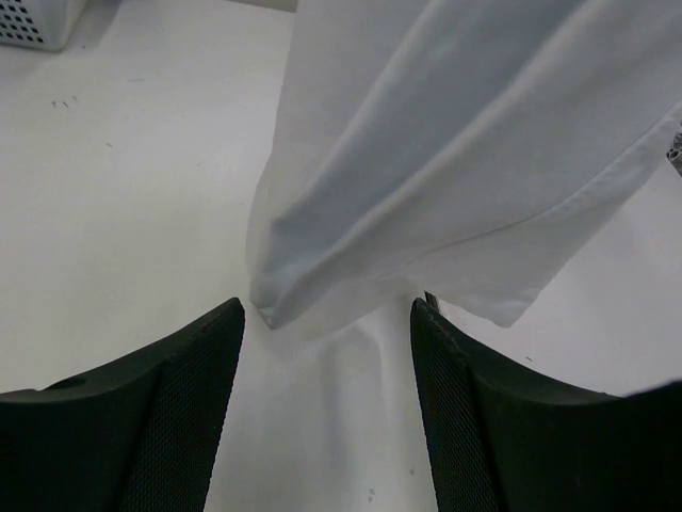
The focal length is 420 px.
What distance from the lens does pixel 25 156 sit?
424 mm

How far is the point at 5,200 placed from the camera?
394mm

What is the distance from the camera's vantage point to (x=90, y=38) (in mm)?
540

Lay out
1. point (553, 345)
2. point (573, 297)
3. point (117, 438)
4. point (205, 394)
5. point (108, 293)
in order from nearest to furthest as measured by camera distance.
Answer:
point (117, 438) < point (205, 394) < point (108, 293) < point (553, 345) < point (573, 297)

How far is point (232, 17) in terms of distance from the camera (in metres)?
0.638

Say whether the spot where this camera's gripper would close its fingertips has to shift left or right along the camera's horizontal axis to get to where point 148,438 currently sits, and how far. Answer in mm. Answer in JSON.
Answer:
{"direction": "left", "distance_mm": 30}

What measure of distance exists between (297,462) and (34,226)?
321 mm

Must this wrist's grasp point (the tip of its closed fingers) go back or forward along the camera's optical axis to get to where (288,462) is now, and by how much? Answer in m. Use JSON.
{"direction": "forward", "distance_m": 0.179}

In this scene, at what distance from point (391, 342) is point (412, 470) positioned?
112 millimetres

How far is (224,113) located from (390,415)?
1.317ft

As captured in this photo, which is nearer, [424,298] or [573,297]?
[424,298]

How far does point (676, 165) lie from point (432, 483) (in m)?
0.691

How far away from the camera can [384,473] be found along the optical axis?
34.0cm

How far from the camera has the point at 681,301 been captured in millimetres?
523

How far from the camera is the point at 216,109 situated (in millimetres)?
521

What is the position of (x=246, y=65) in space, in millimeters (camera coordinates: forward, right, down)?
(581, -132, -271)

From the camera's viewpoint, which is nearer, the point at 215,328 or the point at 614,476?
the point at 614,476

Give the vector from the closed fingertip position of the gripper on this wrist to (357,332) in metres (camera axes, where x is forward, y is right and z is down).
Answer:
(0.253, 0.022, 0.053)

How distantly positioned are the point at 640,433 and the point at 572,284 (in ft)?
1.705

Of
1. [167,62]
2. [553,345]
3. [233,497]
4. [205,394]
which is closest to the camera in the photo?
[205,394]

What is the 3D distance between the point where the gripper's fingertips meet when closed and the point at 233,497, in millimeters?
237

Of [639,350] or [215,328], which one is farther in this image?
[639,350]

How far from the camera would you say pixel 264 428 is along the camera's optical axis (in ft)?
1.109

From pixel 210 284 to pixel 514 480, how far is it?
0.363 metres

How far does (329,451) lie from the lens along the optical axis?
34.0 centimetres

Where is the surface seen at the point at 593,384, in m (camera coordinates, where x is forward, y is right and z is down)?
(0.427, 0.259, 0.128)

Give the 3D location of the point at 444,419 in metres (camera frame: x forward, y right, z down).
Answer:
(0.100, 0.025, 0.038)
